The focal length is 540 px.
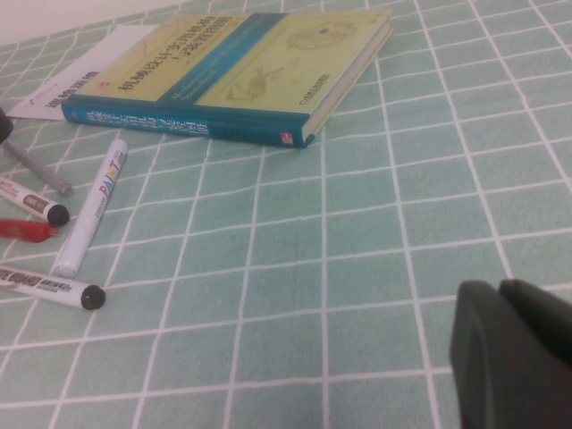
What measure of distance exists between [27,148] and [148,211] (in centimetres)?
18.6

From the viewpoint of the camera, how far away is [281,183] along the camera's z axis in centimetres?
37.2

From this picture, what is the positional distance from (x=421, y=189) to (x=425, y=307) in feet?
0.302

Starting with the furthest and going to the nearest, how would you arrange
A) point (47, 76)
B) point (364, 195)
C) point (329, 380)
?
point (47, 76) > point (364, 195) > point (329, 380)

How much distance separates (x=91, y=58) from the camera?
61.4 centimetres

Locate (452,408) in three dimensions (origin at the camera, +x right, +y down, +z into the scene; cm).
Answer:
(6.1, 6.7, 19.2)

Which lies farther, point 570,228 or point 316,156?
point 316,156

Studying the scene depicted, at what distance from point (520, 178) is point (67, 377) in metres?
0.278

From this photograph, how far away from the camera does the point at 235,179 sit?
0.389 meters

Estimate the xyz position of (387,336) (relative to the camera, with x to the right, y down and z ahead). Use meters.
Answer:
(0.052, 0.056, 0.260)

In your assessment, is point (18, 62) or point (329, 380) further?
point (18, 62)

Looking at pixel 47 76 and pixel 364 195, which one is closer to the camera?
pixel 364 195

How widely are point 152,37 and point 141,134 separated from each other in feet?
0.560

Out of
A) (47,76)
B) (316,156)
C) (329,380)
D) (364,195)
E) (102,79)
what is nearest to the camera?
(329,380)

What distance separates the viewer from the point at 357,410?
237 millimetres

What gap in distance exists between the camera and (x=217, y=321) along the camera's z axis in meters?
0.294

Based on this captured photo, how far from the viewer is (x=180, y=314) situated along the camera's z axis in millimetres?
304

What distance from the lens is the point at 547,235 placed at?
282 mm

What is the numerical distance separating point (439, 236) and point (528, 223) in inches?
1.81

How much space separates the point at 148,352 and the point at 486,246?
18.8 cm

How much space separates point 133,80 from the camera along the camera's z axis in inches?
20.18

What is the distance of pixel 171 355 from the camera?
28.5cm

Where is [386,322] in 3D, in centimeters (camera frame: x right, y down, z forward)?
(5.3, 5.0, 26.6)
